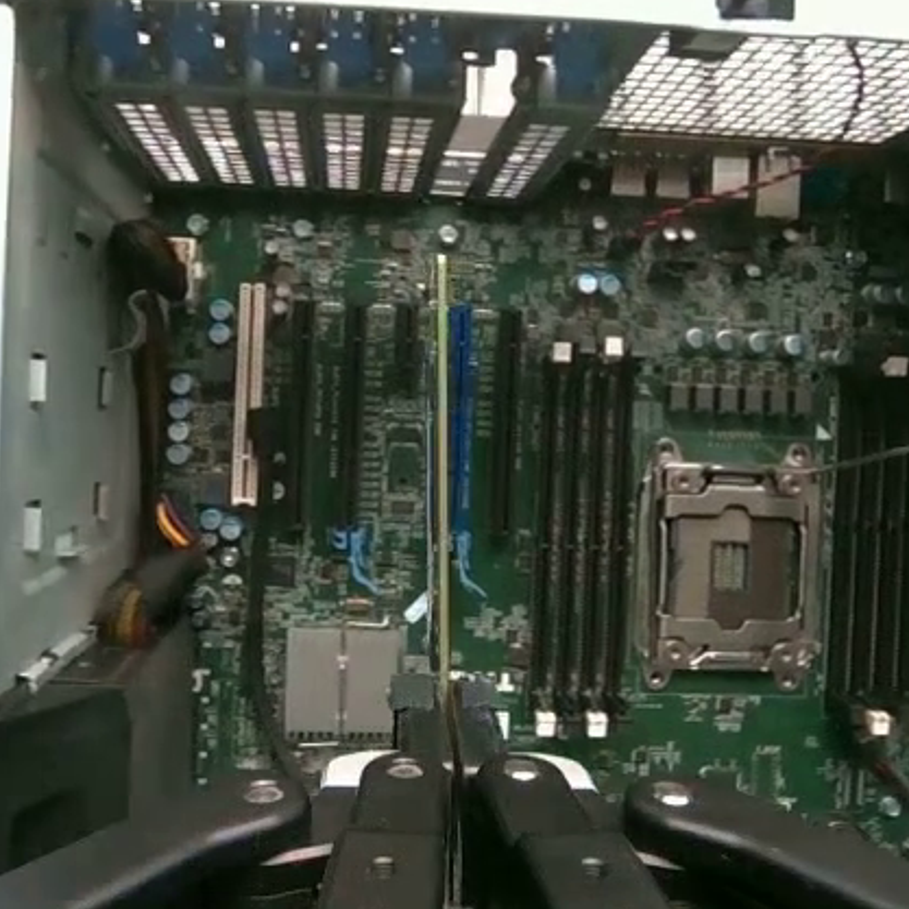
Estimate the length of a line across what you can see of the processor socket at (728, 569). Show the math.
Real span ~ 8.3 cm
Opposite edges: (727, 669), (731, 466)
Apparent span = sqrt((731 - 727)**2 + (669 - 466)**2) = 203 px
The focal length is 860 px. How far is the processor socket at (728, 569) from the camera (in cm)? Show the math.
Depth = focal length * real span / apparent span = 860 * 8.3 / 203 = 35.2 cm
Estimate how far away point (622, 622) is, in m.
0.346
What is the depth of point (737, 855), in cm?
9.0
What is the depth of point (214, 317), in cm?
33.6
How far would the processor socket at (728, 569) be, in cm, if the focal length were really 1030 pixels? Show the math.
Depth = focal length * real span / apparent span = 1030 * 8.3 / 203 = 42.1 cm
